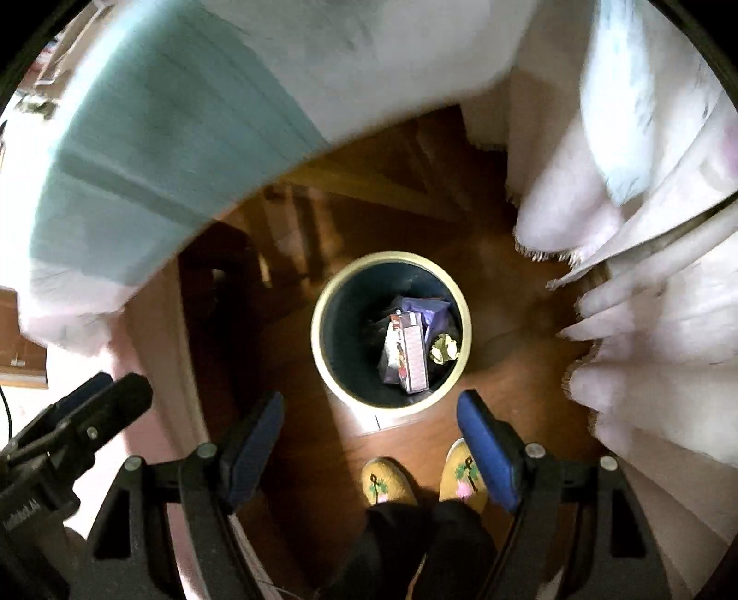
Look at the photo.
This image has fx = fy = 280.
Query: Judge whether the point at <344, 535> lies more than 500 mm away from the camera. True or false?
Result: true
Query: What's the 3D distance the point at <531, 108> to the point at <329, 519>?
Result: The vector from the point at <531, 108> to the point at <329, 519> has a length of 978 mm.
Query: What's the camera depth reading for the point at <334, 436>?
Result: From where the picture was taken, the point at <334, 436> is about 661 mm away.
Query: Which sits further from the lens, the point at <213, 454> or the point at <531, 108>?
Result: As for the point at <531, 108> and the point at <213, 454>, the farther away is the point at <531, 108>.
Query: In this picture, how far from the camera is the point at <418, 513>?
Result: Measured from the camera, the point at <418, 513> is 513 mm away.
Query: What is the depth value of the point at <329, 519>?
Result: From the lens, the point at <329, 519> is about 643 mm away.
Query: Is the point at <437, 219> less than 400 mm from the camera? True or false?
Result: false
